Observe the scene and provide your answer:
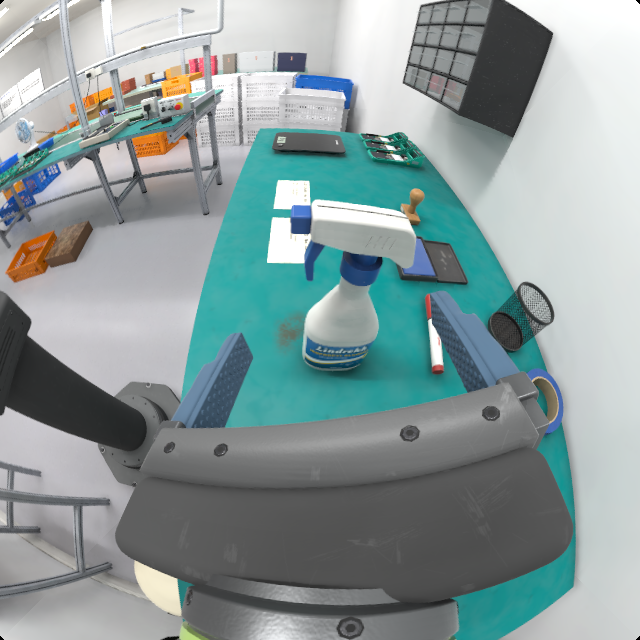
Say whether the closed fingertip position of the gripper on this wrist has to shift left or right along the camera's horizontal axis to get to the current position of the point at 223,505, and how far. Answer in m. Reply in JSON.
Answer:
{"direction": "left", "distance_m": 0.031}

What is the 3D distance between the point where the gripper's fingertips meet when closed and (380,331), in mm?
248

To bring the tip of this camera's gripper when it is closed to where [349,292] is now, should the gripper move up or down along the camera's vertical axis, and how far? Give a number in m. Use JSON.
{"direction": "up", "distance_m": 0.028}

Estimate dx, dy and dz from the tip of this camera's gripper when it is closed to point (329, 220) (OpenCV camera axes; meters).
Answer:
(-0.003, -0.068, 0.011)

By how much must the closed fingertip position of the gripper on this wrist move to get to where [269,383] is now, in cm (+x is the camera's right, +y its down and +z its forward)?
(-7.2, 7.6, 17.7)

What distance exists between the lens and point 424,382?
0.351m

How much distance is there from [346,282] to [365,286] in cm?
1.6

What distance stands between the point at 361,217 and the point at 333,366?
20.5 cm

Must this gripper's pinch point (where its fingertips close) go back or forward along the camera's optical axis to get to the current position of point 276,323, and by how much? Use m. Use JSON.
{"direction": "forward", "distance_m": 0.225}

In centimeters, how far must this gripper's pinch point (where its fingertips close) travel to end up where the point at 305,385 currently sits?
19.9

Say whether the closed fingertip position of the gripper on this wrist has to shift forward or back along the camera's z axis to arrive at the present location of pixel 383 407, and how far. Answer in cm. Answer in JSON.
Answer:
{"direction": "forward", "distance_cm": 17.3}

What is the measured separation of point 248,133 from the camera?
2.224 metres

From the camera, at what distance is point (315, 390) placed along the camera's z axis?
0.333 metres

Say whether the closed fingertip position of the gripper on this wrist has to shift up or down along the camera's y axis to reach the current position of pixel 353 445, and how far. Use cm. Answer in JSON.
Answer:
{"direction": "down", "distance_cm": 2.5}

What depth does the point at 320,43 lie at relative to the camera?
2.880 m

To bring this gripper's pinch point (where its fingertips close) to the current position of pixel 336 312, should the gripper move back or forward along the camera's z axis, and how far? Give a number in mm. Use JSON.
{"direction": "forward", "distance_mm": 97}

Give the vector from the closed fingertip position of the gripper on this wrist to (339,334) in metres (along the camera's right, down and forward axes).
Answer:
(0.011, 0.010, 0.117)

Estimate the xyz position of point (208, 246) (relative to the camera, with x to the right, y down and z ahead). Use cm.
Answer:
(-66.7, -44.0, 148.7)

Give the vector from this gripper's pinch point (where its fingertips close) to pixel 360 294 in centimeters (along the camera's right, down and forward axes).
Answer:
(2.6, -2.6, 7.7)
